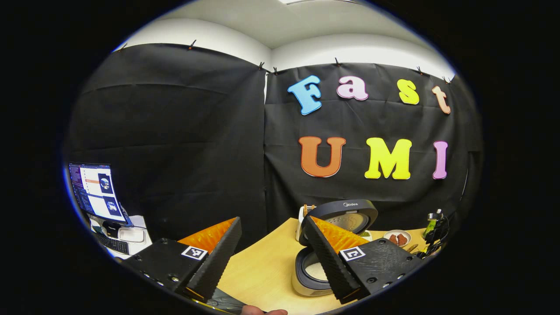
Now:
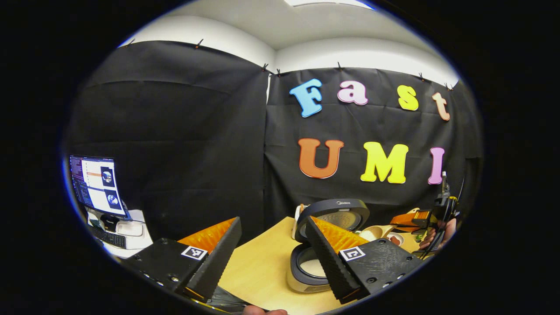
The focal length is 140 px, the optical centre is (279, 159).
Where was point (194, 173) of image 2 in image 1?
[193, 176]
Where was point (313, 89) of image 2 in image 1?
[311, 86]
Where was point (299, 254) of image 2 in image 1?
[304, 258]
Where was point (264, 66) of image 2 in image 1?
[260, 65]
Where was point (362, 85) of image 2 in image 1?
[361, 80]
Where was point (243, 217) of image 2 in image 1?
[244, 218]
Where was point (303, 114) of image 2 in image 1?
[303, 112]
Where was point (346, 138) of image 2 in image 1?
[348, 135]
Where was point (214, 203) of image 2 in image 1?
[215, 206]
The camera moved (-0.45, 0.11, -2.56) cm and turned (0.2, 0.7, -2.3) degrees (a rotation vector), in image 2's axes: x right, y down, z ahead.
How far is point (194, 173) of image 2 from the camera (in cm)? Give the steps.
In image 1: (193, 176)
Lens distortion: too large to triangulate
Estimated depth ~ 67.2 cm
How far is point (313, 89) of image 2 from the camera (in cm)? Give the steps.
In image 1: (311, 86)
Lens distortion: too large to triangulate
Estimated depth ~ 92.1 cm
